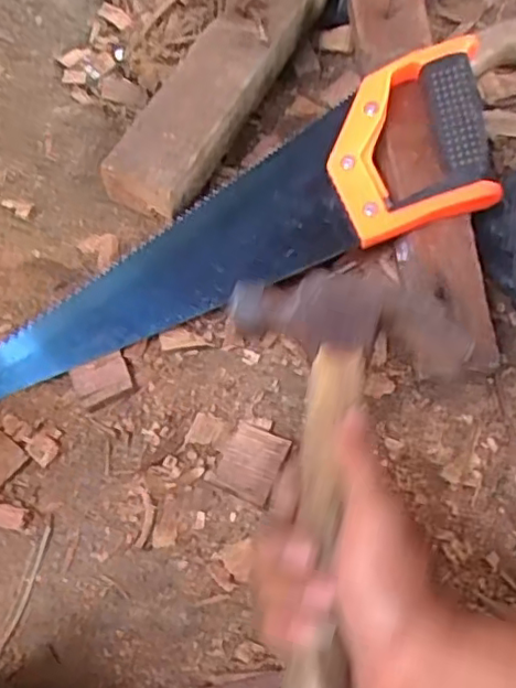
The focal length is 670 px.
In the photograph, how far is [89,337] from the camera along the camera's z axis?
1.551 ft

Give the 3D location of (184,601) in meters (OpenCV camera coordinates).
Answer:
(-0.046, 0.161, 0.405)

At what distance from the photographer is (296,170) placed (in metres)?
0.481

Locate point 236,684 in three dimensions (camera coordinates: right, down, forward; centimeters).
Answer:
(-1.3, 20.1, 37.8)

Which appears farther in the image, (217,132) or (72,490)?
(217,132)

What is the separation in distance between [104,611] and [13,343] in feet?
0.640

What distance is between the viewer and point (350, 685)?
10.58 inches

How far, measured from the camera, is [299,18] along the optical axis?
1.794 ft

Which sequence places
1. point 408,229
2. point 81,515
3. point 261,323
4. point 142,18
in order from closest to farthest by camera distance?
point 261,323
point 81,515
point 408,229
point 142,18

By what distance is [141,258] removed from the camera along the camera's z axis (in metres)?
0.480

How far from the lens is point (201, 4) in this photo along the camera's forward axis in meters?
0.638

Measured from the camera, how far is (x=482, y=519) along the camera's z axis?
42.8cm

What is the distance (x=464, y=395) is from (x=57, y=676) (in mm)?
324

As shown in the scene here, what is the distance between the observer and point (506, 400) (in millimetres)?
474

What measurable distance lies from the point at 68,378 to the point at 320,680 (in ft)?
0.917

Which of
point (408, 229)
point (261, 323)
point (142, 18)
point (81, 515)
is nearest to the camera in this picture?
point (261, 323)

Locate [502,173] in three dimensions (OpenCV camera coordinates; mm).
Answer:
(202, -139, 573)

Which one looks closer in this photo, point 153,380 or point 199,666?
point 199,666

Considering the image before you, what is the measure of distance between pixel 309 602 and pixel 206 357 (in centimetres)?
23.2

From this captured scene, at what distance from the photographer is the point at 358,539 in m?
0.267

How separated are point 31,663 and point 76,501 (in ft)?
0.329

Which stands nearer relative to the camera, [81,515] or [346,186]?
[81,515]

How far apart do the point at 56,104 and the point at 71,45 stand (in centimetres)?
6.3
